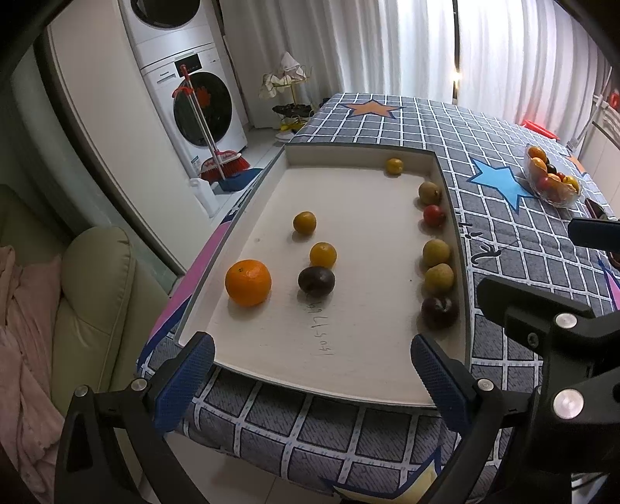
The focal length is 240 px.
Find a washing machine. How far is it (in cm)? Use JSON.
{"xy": [212, 77], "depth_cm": 102.1}
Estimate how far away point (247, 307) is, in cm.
20.0
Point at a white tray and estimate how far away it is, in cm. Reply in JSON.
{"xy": [345, 345], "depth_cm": 17.0}
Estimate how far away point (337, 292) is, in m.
0.197
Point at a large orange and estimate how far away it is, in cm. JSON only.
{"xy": [248, 278], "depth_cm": 18.0}
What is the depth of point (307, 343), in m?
0.174
